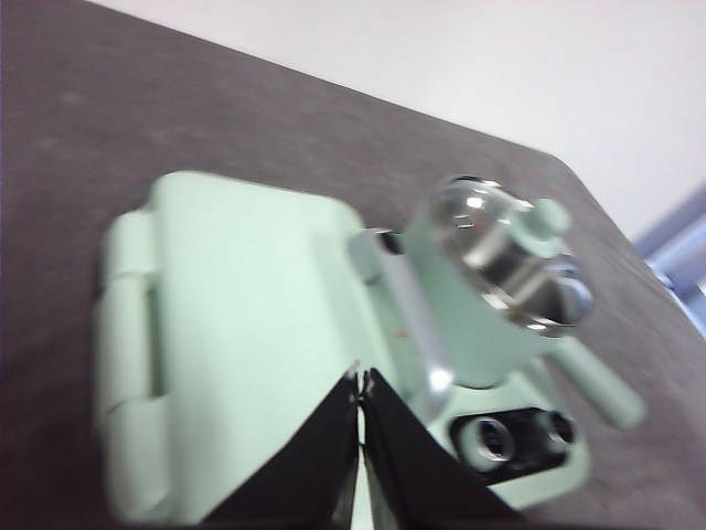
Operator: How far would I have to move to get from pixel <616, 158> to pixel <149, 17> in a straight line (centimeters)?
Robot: 97.6 centimeters.
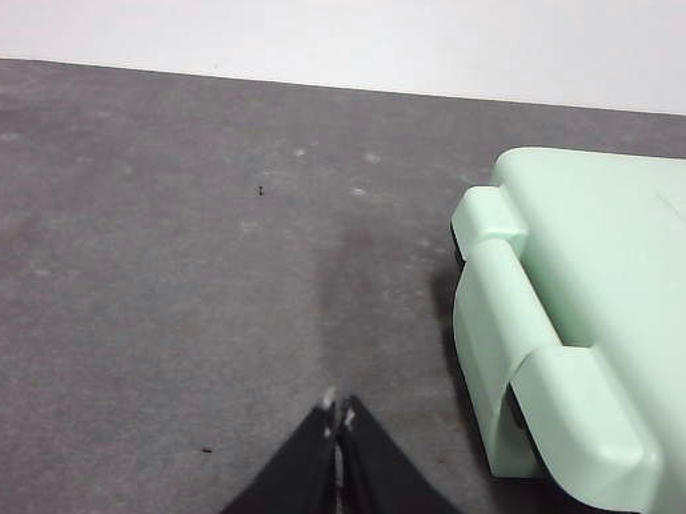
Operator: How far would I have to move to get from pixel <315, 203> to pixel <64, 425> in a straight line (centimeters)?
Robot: 24.4 centimeters.
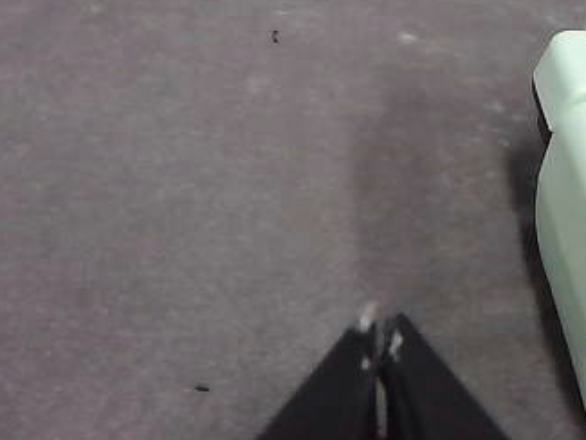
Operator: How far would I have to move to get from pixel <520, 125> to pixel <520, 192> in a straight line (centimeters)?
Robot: 5.6 centimeters.
